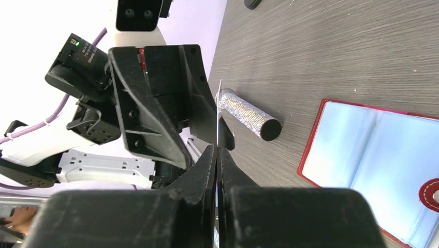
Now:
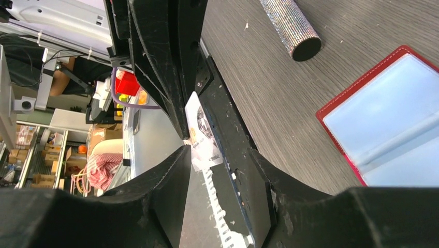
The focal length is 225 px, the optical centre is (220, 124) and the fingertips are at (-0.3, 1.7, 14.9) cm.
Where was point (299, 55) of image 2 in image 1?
[266, 135]
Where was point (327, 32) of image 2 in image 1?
[282, 114]
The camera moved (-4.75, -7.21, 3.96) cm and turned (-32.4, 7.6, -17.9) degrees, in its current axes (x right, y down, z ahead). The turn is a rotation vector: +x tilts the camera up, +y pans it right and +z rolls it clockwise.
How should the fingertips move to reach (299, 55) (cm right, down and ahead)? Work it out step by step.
Same point in image 1: (266, 135)
Lens distortion: small
Corrected for the turn = (266, 135) rotated by (32.4, -7.6, 17.9) degrees = (255, 11)
Parallax in x = 255 - 299 = -44 px
Pixels from centre = 255 - 220 = 35 px
Depth = (focal length * move right - pixels from centre * move ahead) / parallax = (225 * (-4.75) - 35 * 3.96) / (-44) = (-1068.75 - 138.6) / (-44) = -1207.35 / (-44) = 27.4 cm
Right of the camera ≈ 9.7 cm
Down from the camera ≈ -8.6 cm
From the fingertips = (right, down, depth) - fingertips = (9.7, -8.6, 27.4) - (-0.3, 1.7, 14.9) = (10.0, -10.3, 12.5) cm
Is that point where the fingertips would close? no
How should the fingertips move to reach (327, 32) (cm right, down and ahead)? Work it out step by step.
Same point in image 1: (282, 114)
Lens distortion: small
Corrected for the turn = (282, 114) rotated by (32.4, -7.6, 17.9) degrees = (281, -8)
Parallax in x = 281 - 327 = -46 px
Pixels from centre = 281 - 220 = 61 px
Depth = (focal length * move right - pixels from centre * move ahead) / parallax = (225 * (-4.75) - 61 * 3.96) / (-46) = (-1068.75 - 241.56) / (-46) = -1310.31 / (-46) = 28.5 cm
Right of the camera ≈ 13.7 cm
Down from the camera ≈ -11.8 cm
From the fingertips = (right, down, depth) - fingertips = (13.7, -11.8, 28.5) - (-0.3, 1.7, 14.9) = (14.0, -13.5, 13.6) cm
Is that point where the fingertips would close? no
